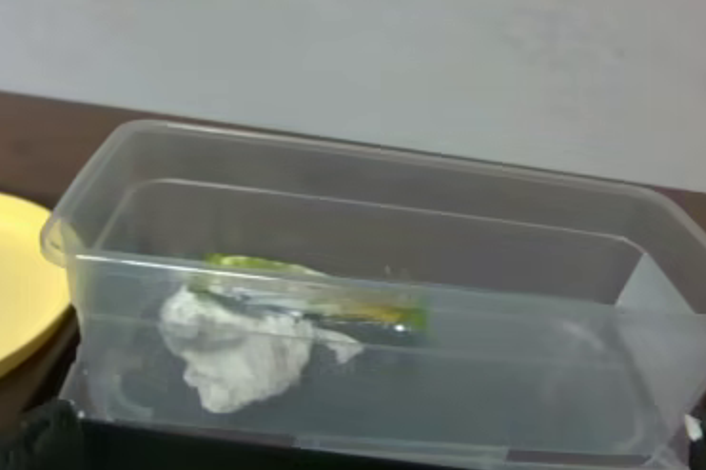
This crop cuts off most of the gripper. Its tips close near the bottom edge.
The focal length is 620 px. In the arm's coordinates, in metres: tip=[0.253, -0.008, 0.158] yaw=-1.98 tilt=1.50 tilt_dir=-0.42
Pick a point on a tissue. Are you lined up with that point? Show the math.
Tissue: pixel (229, 354)
Going straight down, the gripper lands: below the image
Offset right in the image: about -0.048 m
Offset up in the image: about 0.135 m
Image right, in the arm's axes = (cos(yaw), sin(yaw)) = (cos(-1.98), sin(-1.98)) = (-0.398, -0.917)
Image up, in the arm's axes = (-sin(yaw), cos(yaw)) = (0.917, -0.398)
Move = offset right * image right + offset up * image up = -0.048 * (-0.398, -0.917) + 0.135 * (0.917, -0.398) = (0.143, -0.010) m
Goal = tip + move = (0.253, -0.008) + (0.143, -0.010) = (0.396, -0.018) m
Distance to move = sqrt(0.143^2 + (-0.010)^2) = 0.143 m
Lined up (within 0.02 m)? 0.143 >= 0.02, so no
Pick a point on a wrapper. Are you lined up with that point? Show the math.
Wrapper: pixel (324, 301)
Going straight down, the gripper lands: below the image
Offset right in the image: about -0.011 m
Offset up in the image: about 0.135 m
Image right, in the arm's axes = (cos(yaw), sin(yaw)) = (cos(-1.98), sin(-1.98)) = (-0.398, -0.917)
Image up, in the arm's axes = (-sin(yaw), cos(yaw)) = (0.917, -0.398)
Move = offset right * image right + offset up * image up = -0.011 * (-0.398, -0.917) + 0.135 * (0.917, -0.398) = (0.128, -0.044) m
Goal = tip + move = (0.253, -0.008) + (0.128, -0.044) = (0.381, -0.052) m
Distance to move = sqrt(0.128^2 + (-0.044)^2) = 0.135 m
Lined up (within 0.02 m)? 0.135 >= 0.02, so no
